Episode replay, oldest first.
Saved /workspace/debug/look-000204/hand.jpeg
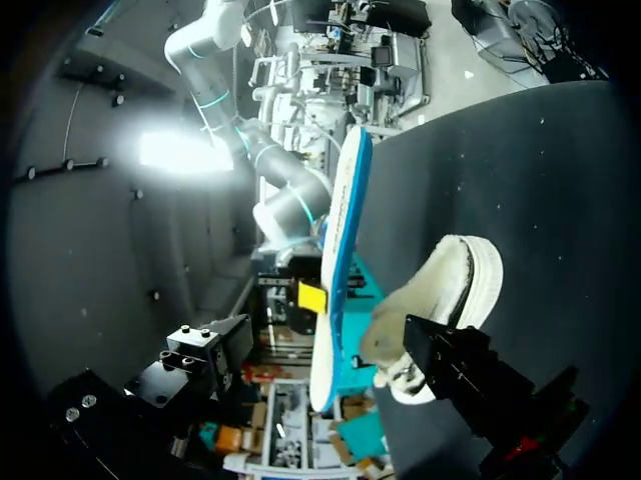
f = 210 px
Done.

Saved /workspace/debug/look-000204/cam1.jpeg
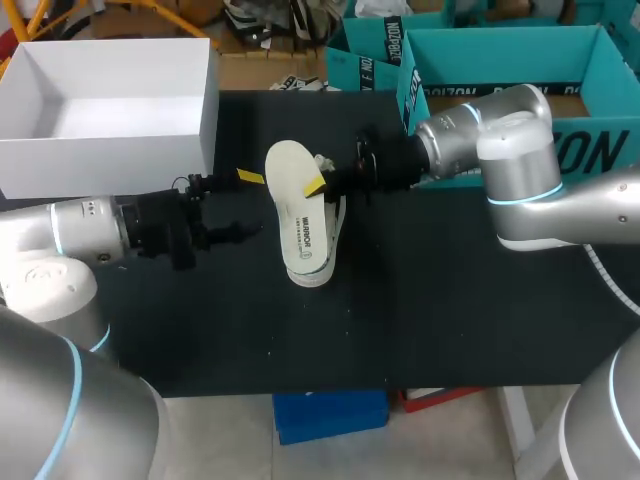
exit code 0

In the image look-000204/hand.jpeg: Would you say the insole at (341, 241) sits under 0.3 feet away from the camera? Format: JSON {"value": false}
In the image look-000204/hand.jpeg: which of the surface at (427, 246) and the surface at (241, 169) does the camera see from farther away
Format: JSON {"value": "surface at (241, 169)"}
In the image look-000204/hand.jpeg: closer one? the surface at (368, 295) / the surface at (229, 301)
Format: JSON {"value": "surface at (368, 295)"}
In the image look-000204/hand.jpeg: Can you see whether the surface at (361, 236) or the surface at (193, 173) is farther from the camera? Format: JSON {"value": "surface at (193, 173)"}
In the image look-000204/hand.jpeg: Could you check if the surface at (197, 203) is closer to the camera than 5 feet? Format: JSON {"value": false}
